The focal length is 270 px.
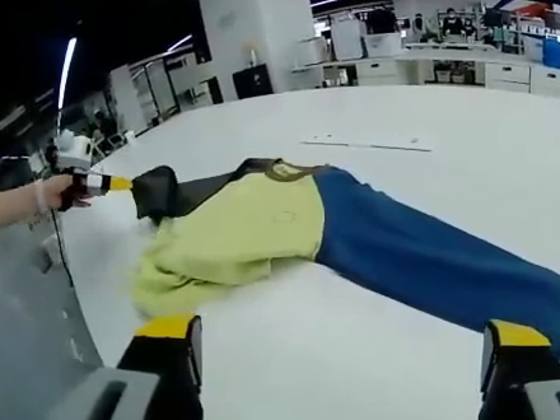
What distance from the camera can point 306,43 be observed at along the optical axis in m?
2.399

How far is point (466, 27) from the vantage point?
3.556 m

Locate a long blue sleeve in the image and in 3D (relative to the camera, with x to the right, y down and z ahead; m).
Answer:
[452, 271], at (0.157, 0.061, 0.209)

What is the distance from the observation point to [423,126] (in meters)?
0.506

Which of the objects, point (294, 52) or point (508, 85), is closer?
point (508, 85)

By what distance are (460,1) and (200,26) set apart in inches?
210.41

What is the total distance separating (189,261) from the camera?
28.7cm

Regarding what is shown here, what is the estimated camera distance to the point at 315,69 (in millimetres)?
3018

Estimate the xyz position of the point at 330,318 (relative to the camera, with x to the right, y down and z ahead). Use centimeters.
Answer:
(4.2, 9.8, 22.5)

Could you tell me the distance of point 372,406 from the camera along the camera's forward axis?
149 mm

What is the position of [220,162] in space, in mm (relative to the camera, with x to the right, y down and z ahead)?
(-147, -113, 640)

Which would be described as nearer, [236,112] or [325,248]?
[325,248]

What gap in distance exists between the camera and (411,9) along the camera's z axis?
14.227 feet

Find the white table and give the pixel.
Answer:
(516, 157)

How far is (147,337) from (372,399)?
160 millimetres

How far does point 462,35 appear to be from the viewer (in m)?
3.684

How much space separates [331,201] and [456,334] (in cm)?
23.3

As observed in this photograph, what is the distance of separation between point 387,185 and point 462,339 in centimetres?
25.7

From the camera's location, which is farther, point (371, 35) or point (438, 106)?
point (371, 35)

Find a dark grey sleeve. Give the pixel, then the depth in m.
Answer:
(172, 192), 0.470 m
